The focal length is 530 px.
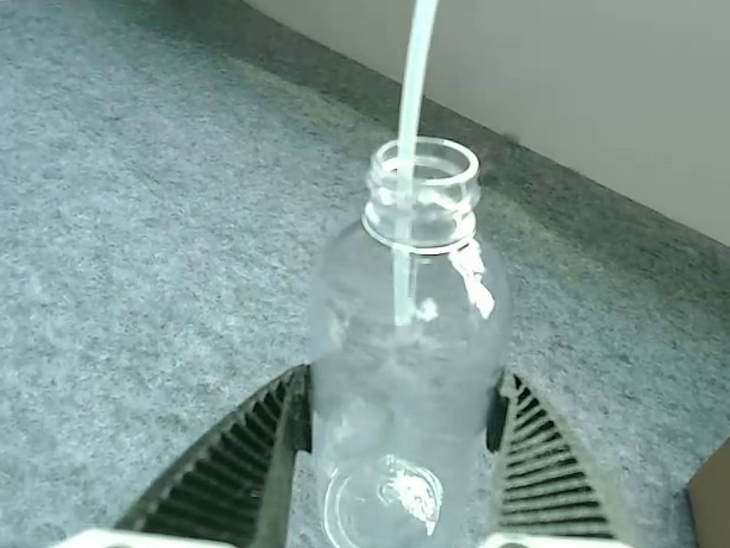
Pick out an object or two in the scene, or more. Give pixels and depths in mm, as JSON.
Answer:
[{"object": "bottle", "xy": [403, 351], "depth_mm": 104}]

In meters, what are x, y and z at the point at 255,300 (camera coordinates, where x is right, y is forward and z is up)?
(-0.058, 0.284, -0.014)

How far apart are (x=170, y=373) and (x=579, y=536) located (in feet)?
0.664

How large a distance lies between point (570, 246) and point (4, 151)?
37.7 centimetres

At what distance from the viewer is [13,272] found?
273 mm

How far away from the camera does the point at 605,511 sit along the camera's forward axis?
0.081 metres

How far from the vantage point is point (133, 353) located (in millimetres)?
247

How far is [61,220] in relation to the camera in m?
0.308

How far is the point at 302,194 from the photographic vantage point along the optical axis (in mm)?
367

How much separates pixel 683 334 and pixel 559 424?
0.868ft

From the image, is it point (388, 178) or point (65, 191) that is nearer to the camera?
point (388, 178)

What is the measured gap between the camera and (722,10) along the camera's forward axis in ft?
1.152

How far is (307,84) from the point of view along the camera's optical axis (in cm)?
50.5

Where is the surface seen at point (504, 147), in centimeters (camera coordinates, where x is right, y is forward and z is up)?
(12.4, 47.5, 11.2)

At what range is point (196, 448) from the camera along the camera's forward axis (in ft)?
0.308

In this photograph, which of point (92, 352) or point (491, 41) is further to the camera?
point (491, 41)

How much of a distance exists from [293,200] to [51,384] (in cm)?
18.2

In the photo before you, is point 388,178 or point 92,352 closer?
point 388,178
